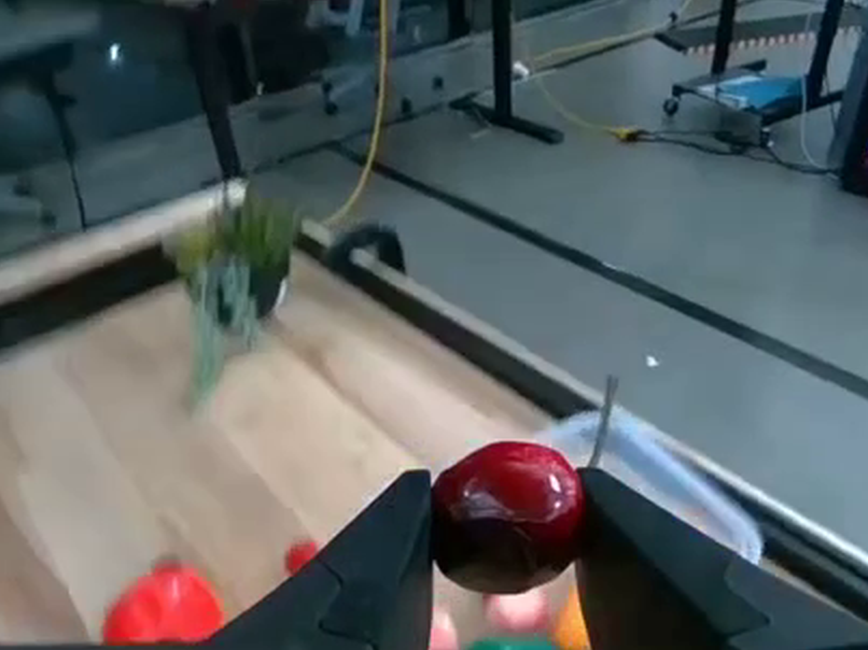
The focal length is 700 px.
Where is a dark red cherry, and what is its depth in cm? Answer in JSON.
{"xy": [509, 493], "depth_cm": 9.4}
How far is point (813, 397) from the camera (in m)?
1.751
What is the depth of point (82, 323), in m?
0.657
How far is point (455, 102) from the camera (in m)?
3.734
